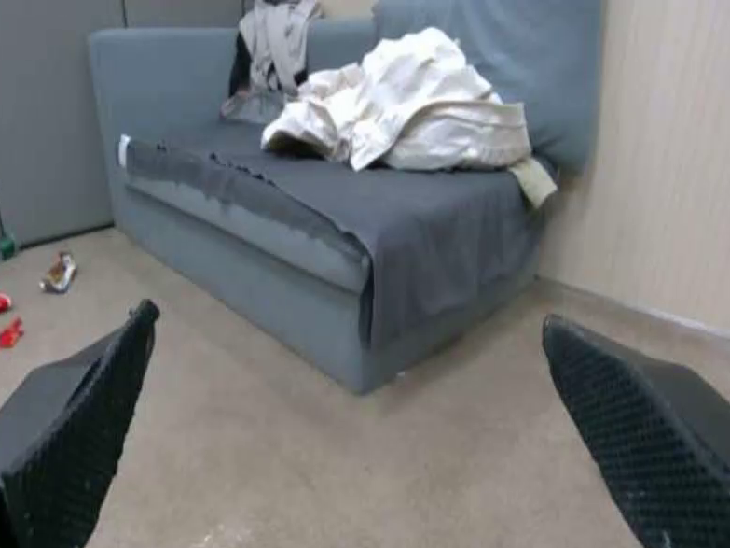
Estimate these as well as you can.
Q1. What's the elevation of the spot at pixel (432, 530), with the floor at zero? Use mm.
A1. Its height is 0 mm.

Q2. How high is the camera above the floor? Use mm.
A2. It's 469 mm up.

